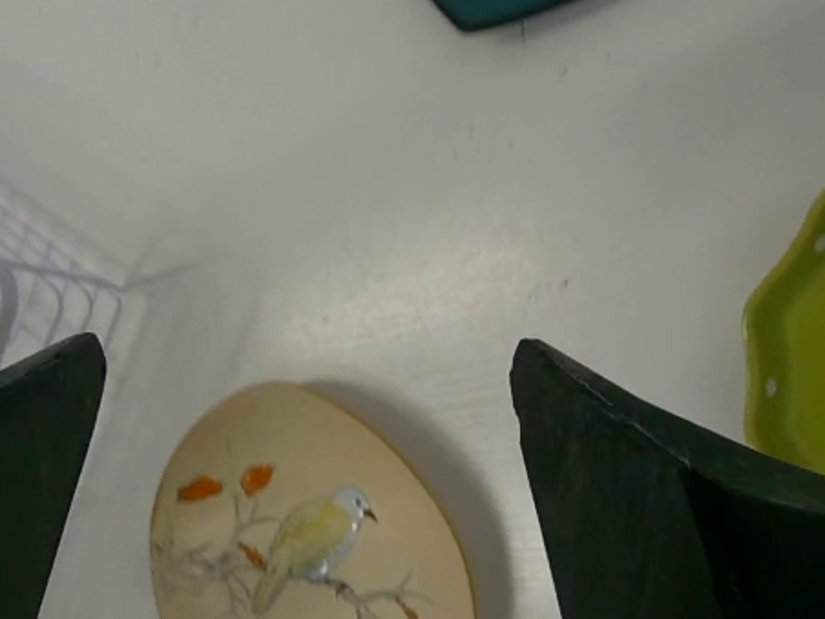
The yellow-green dotted plate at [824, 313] sits 227 millimetres from the gripper's fingertips.
